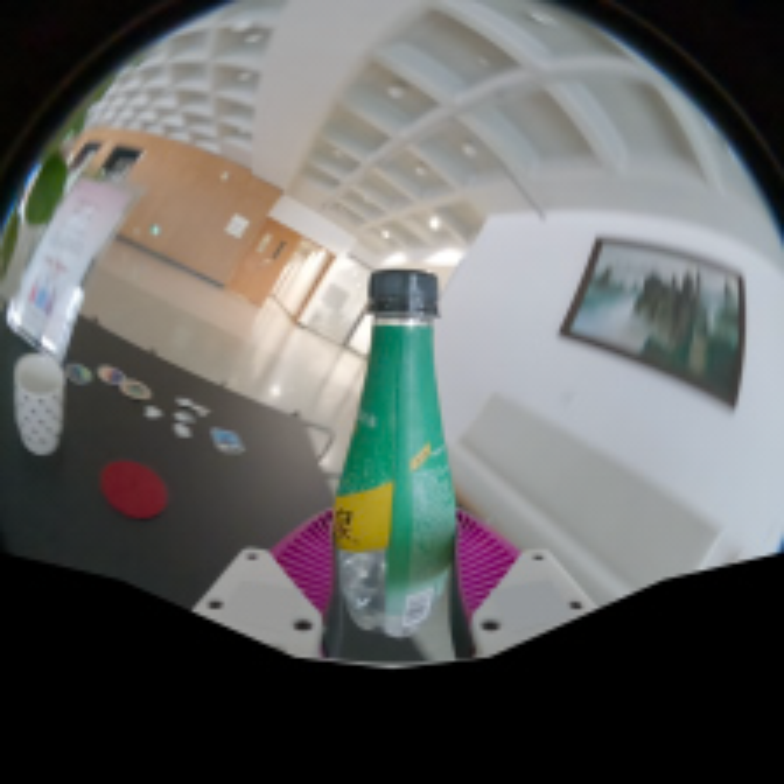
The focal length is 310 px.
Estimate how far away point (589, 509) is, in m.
1.297
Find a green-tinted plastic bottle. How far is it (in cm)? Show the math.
Pixel: (397, 495)
Edge pixels: (351, 451), (445, 455)
Span in pixels = √((445 − 351)² + (455 − 451)²) = 94 px
True span ≈ 3.6 cm
Depth = focal length × true span / span in pixels = 310 × 3.6 / 94 = 11.9 cm
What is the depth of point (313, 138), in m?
3.159
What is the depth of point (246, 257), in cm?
564.1
